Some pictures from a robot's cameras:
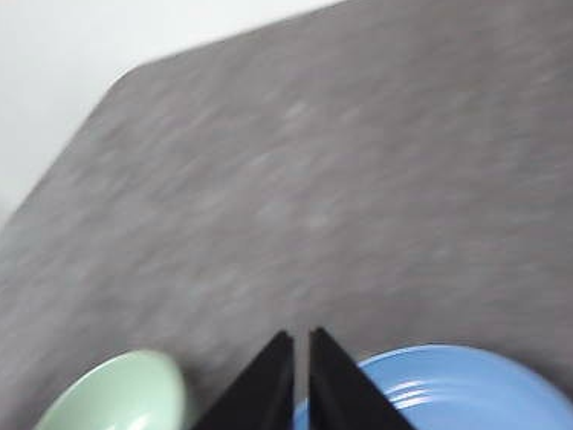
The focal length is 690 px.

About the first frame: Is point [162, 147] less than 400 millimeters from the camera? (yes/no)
No
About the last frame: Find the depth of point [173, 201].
The z-distance from the camera to point [173, 201] is 716 millimeters.
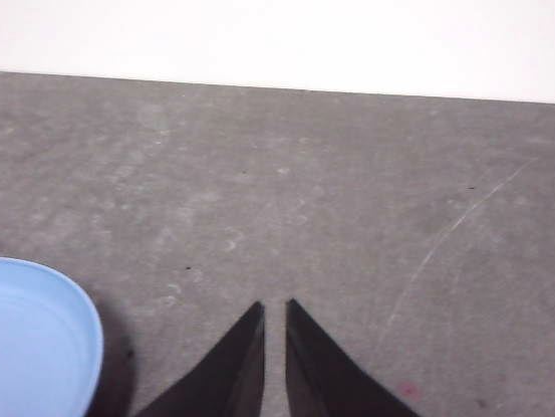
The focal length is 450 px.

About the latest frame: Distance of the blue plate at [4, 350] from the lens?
The blue plate at [4, 350] lies at roughly 264 millimeters from the camera.
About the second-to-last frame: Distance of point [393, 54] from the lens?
Relative to the camera, point [393, 54] sits at a depth of 675 millimeters.
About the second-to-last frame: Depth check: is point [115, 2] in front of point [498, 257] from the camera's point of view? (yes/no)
No
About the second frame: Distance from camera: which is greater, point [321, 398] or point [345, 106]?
Comparing how far point [321, 398] and point [345, 106] are from the camera, the farther is point [345, 106].
